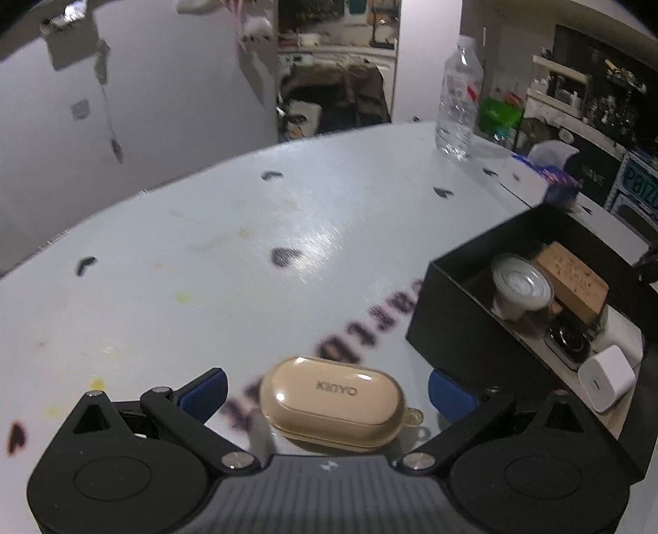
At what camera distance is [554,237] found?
24.2cm

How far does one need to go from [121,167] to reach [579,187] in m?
1.140

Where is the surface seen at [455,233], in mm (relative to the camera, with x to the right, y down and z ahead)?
(135, -70, 301)

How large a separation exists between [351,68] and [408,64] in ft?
2.870

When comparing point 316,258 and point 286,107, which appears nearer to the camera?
point 316,258

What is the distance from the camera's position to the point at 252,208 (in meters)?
0.321

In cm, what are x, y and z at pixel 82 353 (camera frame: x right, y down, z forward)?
(-19.8, 4.3, 18.5)

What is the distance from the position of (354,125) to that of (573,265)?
1085 mm

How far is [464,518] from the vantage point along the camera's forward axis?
0.041m

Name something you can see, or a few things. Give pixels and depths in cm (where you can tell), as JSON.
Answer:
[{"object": "black box", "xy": [452, 304], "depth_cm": 15.5}, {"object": "white charger cube", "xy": [609, 378]}, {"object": "beige earbud case", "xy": [333, 401], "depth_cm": 13.7}]

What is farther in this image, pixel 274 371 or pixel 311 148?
pixel 311 148

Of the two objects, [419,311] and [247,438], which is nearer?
[247,438]

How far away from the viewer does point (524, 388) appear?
0.423 ft

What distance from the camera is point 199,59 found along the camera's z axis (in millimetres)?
666

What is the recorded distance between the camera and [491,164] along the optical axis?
462 millimetres

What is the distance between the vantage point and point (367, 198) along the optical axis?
1.118 ft

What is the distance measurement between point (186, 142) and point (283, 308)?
2.979 feet

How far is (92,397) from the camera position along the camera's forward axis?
0.074m
